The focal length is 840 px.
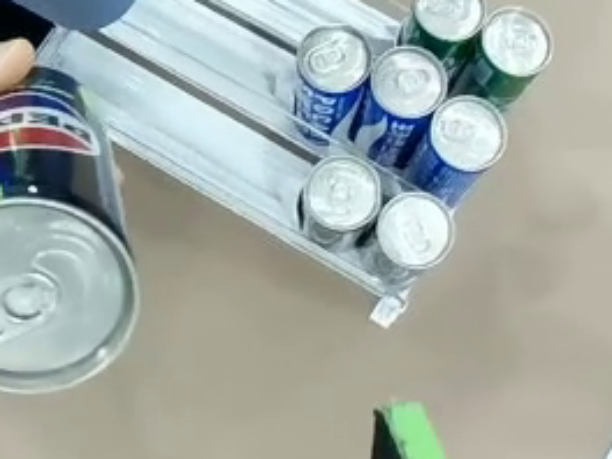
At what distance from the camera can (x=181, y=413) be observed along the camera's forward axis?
2.131 ft

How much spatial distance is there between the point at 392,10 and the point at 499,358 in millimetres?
309

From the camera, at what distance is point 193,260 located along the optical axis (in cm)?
67.1

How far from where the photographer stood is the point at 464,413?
0.66 m

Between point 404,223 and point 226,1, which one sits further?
point 226,1

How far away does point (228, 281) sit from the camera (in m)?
0.67

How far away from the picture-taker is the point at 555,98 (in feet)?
2.33

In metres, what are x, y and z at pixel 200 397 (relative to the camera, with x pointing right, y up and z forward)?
(-0.081, -0.134, 0.653)

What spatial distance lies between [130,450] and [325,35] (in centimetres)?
35.3

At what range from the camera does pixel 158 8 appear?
0.70m

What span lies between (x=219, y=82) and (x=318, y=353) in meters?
0.24

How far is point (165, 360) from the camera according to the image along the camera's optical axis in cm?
65.6

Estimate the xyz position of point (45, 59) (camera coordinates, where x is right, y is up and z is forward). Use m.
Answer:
(-0.224, 0.148, 0.689)

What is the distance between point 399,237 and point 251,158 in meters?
0.18

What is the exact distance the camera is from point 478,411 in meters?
0.66

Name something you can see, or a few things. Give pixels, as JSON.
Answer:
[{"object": "clear-and-white dispenser", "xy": [195, 82]}, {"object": "black cola can", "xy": [28, 258]}]
